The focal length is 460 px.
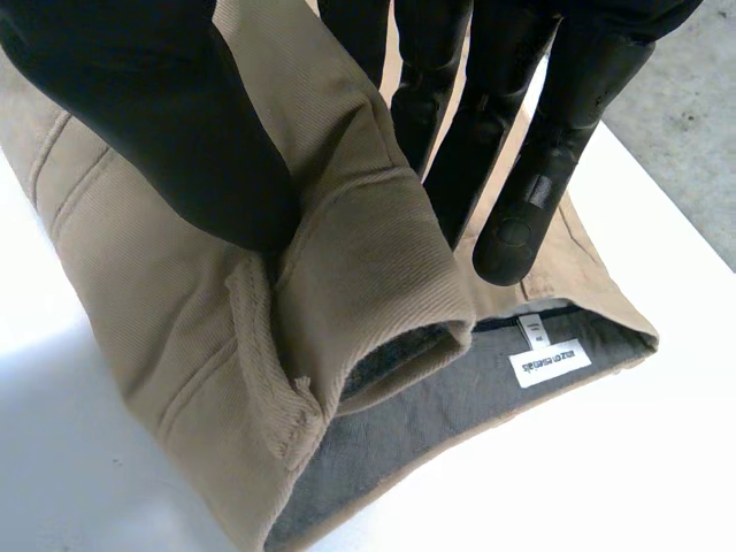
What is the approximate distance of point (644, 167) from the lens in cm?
63.4

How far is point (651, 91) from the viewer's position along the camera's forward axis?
23.85 inches

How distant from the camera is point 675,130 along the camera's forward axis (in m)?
0.600

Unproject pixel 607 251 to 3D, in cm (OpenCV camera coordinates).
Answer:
(25.9, -2.2, 47.9)

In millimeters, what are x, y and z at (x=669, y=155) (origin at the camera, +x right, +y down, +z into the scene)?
(417, -159, 612)

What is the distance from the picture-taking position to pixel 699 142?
1.923 ft

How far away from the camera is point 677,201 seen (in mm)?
620

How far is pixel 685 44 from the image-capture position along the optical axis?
569 mm

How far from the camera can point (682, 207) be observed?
618mm

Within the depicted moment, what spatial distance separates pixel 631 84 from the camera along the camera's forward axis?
2.025 ft

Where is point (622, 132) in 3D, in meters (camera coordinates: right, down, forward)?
(0.369, -0.199, 0.641)

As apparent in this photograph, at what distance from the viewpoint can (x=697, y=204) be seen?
1.990 ft

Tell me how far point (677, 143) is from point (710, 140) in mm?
34
